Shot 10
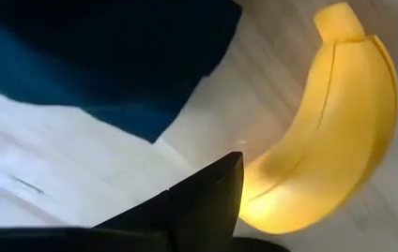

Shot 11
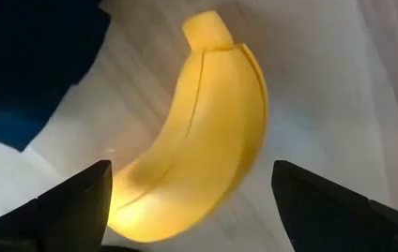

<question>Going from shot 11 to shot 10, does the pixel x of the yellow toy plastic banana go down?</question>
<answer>no</answer>
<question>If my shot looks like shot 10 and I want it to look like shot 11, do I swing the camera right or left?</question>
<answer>right</answer>
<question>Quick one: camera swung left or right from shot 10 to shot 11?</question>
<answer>right</answer>
